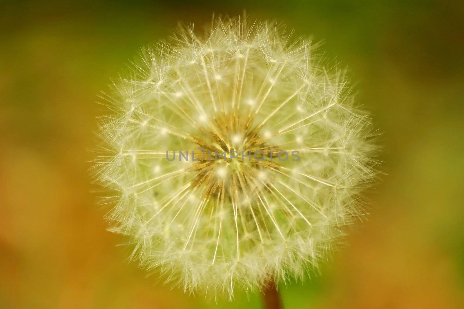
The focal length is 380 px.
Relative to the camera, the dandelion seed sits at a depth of 2.2 inches.
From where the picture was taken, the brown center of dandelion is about 2.1 inches away.
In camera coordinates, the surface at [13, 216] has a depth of 2.8 inches.
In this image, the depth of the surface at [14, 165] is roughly 2.8 inches.
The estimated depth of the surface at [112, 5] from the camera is 2.9 inches.
